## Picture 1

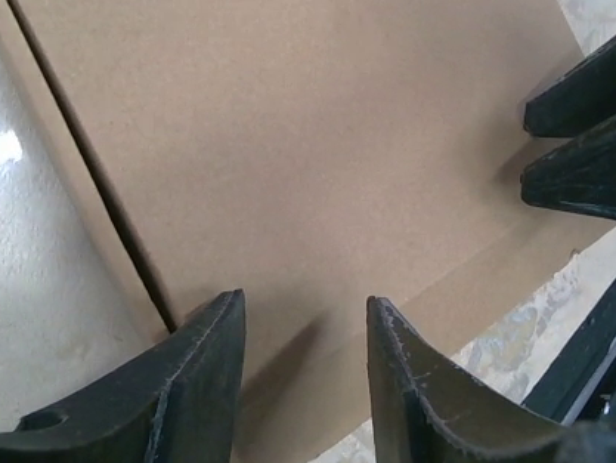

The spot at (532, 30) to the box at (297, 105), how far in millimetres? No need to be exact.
110 millimeters

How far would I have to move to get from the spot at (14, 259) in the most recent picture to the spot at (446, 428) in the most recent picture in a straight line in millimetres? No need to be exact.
140 millimeters

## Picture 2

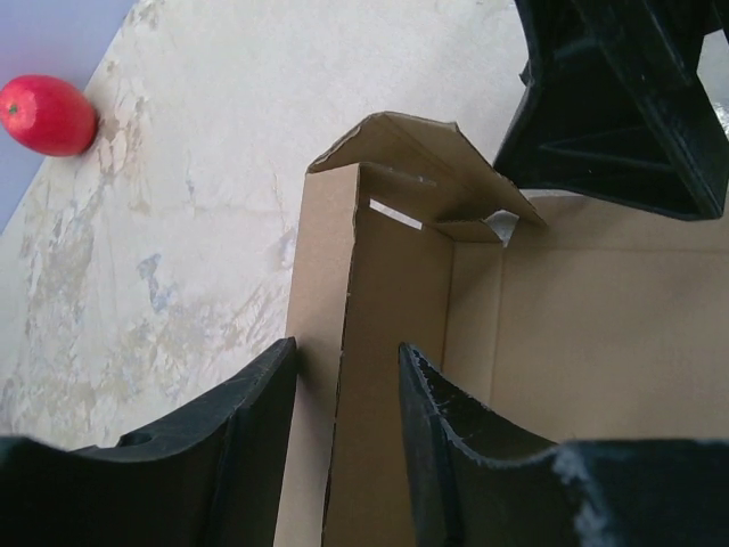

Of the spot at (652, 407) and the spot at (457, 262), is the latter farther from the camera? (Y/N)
Y

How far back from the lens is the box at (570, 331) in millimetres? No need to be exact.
230 millimeters

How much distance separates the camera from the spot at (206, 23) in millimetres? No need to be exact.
401 millimeters

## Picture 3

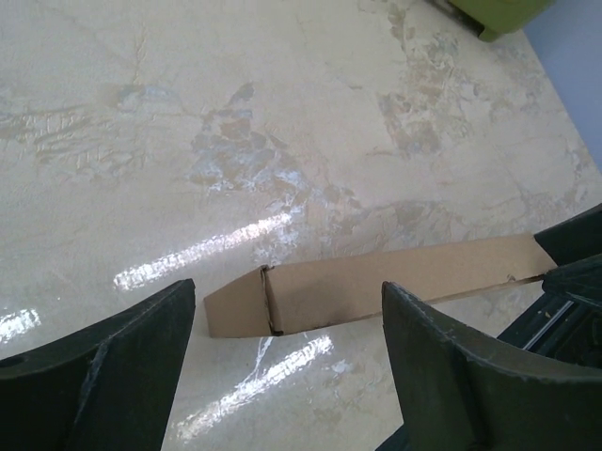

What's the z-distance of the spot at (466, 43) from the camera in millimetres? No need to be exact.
519 millimeters

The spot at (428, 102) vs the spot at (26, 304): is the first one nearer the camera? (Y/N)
N

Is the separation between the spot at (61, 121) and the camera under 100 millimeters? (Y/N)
N

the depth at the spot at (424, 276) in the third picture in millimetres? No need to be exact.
195 millimeters

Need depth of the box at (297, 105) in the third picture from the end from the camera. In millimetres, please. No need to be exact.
170 millimeters

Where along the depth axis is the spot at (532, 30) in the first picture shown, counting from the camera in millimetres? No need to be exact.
217 millimeters

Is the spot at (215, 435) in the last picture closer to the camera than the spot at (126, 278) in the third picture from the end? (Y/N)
N

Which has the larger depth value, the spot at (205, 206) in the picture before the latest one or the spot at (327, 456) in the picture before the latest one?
the spot at (205, 206) in the picture before the latest one

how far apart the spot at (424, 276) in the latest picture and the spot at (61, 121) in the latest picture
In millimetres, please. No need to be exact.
272 millimeters

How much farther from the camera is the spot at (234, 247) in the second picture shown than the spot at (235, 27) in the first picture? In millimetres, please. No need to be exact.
185 millimeters

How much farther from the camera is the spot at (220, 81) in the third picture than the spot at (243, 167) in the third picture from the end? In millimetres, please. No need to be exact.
169 millimeters

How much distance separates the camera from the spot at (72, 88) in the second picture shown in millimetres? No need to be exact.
442 millimeters

